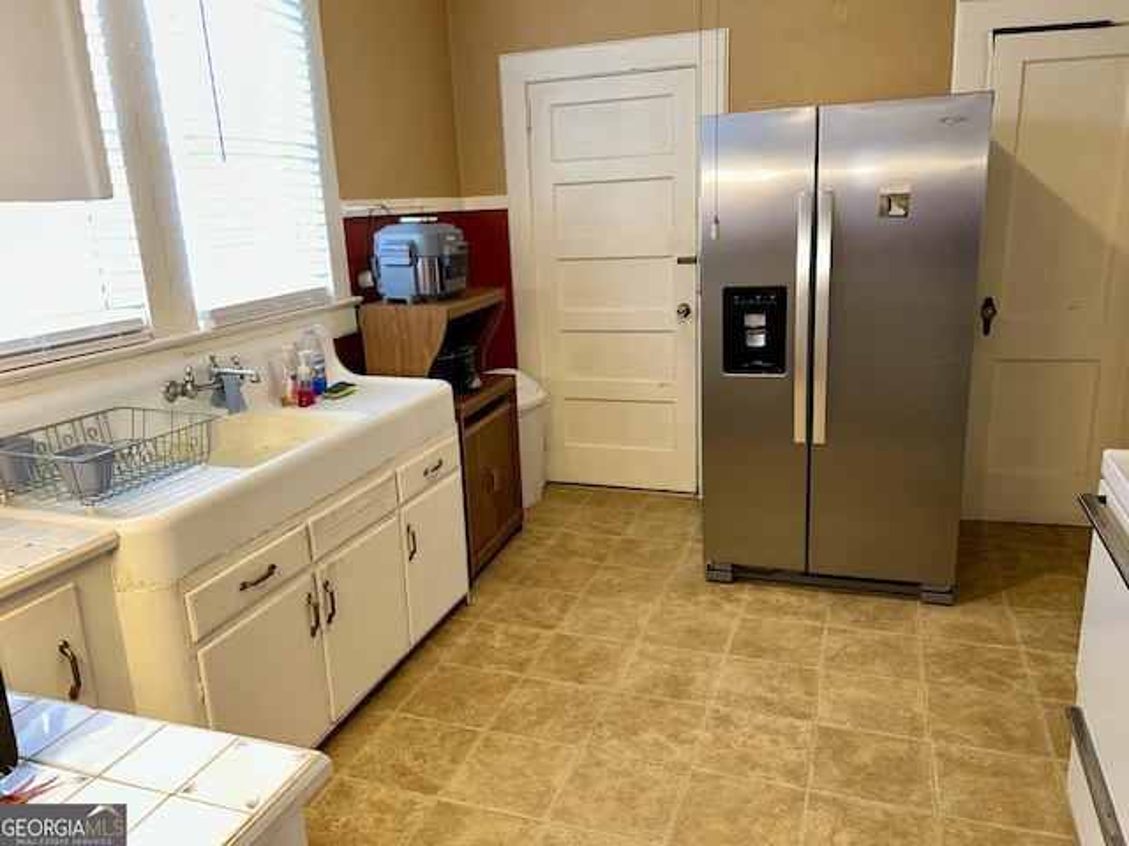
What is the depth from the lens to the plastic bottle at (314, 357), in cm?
283.6
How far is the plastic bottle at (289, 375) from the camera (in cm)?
276.1
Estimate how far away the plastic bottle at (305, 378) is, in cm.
273.2
